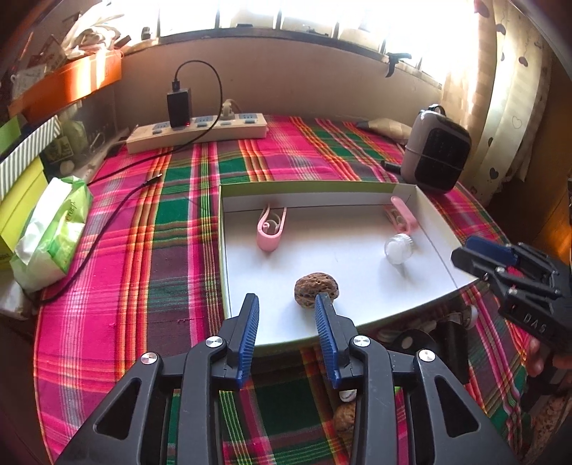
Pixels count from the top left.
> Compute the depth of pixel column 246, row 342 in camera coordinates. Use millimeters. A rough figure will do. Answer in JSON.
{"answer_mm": 80}
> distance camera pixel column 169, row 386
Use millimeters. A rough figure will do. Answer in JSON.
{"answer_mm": 61}
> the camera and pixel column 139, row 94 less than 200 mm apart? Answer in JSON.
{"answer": false}
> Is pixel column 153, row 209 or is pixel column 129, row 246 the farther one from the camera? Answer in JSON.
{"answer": "pixel column 153, row 209"}
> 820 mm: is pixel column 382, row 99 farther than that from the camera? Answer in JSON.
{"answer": false}
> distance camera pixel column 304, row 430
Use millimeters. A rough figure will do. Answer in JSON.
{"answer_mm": 106}
